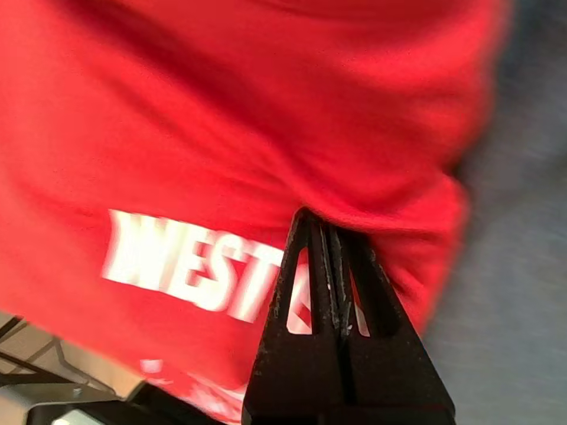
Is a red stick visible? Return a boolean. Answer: False
Is the spot at (x=162, y=222) more remote from the camera than the spot at (x=293, y=353)? Return a boolean. Answer: True
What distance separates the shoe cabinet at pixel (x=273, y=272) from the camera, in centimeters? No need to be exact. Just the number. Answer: No shoe cabinet in view
Give the pixel coordinates of any cloth. Answer: (x=208, y=118)
